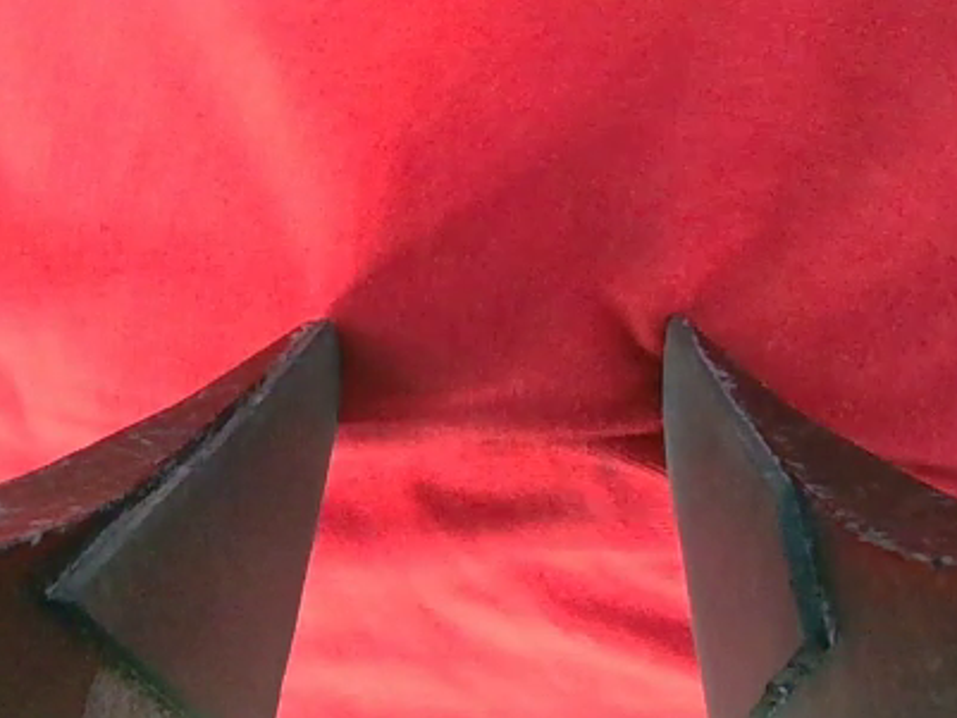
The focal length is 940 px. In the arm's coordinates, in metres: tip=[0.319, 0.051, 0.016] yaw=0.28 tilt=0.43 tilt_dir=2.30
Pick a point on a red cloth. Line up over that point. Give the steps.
Red cloth: pixel (492, 15)
Going straight down, the gripper lands at: (501, 336)
Offset right in the image ≈ -0.002 m
Offset up in the image ≈ 0.051 m
Image right, in the arm's axes = (cos(yaw), sin(yaw)) = (cos(0.28), sin(0.28)) = (0.961, 0.276)
Image up, in the arm's axes = (-sin(yaw), cos(yaw)) = (-0.276, 0.961)
Move = offset right × image right + offset up × image up = -0.002 × (0.961, 0.276) + 0.051 × (-0.276, 0.961) = (-0.016, 0.048) m
Goal = tip + move = (0.319, 0.051) + (-0.016, 0.048) = (0.303, 0.099) m
Distance to move = √((-0.016)² + 0.048²) = 0.051 m
Lined up to begin with (within 0.02 m)? 0.051 ≥ 0.02, so no
